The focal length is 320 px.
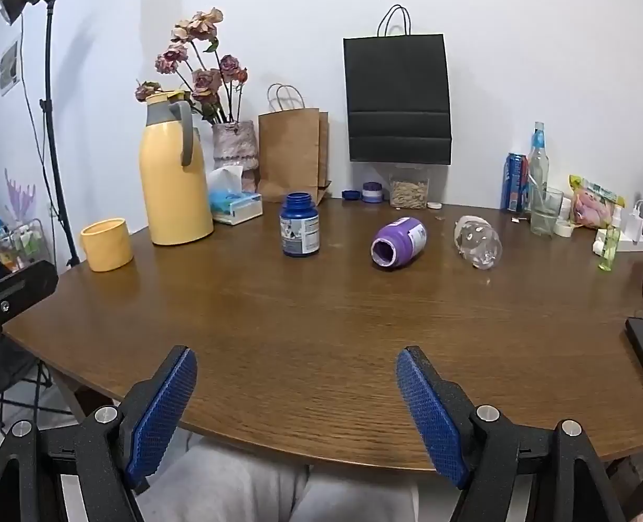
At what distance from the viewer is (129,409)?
6.9 centimetres

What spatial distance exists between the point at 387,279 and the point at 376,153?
1.358ft

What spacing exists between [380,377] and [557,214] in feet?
2.025

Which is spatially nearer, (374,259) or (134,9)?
(374,259)

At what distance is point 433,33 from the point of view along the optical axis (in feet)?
2.202

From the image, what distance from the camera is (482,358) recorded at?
0.948ft

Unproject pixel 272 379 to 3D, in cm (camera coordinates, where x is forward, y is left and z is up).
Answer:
(27.7, 4.3, -10.8)

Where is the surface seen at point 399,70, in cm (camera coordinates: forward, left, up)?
(64.7, -19.0, 44.6)

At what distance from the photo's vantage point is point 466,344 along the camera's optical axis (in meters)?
0.311

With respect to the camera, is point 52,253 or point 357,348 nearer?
point 357,348

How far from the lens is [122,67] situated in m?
0.906

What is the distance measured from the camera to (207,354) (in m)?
0.306

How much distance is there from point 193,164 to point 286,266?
28.2 cm

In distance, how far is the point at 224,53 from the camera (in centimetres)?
82.4

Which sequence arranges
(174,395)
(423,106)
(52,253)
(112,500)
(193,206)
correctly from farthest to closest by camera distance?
(52,253) → (423,106) → (193,206) → (174,395) → (112,500)

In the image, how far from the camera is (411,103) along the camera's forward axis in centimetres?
67.0

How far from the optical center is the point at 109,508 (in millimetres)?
40

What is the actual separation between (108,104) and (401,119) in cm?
112.8

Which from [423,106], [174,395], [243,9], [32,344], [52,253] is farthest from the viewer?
[52,253]

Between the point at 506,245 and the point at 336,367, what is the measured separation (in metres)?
0.464

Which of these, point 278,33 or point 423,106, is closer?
point 423,106

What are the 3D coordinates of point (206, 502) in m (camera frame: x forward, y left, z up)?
(0.252, 0.115, -0.255)

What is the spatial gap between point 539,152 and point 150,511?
1.067 m
